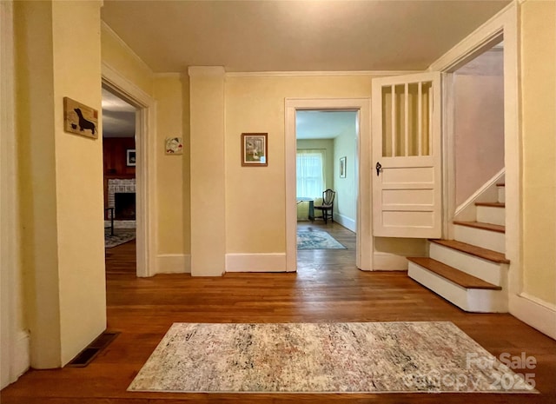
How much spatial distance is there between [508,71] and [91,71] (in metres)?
2.92

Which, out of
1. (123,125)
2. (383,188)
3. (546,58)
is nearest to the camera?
(546,58)

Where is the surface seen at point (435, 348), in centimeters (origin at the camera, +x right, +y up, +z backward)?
(92, -85, -150)

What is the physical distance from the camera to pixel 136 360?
143 cm

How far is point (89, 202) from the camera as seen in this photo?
5.15ft

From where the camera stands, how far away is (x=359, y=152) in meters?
3.06

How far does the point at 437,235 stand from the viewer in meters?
2.73

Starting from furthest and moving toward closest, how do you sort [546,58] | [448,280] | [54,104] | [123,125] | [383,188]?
[123,125] > [383,188] > [448,280] > [546,58] > [54,104]

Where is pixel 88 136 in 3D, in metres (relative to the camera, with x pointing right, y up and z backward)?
(-1.15, 0.39, -1.56)

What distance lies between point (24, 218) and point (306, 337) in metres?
1.69

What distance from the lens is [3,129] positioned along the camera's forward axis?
4.10 ft

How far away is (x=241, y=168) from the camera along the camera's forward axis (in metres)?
3.05

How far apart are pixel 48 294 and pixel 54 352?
0.31 m

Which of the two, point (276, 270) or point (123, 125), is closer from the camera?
point (276, 270)

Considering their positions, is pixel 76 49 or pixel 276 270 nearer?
pixel 76 49

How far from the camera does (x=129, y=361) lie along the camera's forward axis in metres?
1.42

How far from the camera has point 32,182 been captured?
1319 mm

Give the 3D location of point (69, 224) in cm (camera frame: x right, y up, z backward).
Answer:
(-114, -12, -141)

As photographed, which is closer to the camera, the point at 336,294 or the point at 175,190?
the point at 336,294

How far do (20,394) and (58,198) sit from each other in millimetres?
916

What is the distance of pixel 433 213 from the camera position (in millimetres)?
2740

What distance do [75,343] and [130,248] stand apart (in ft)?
11.3

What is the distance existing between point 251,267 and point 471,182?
2.63 meters
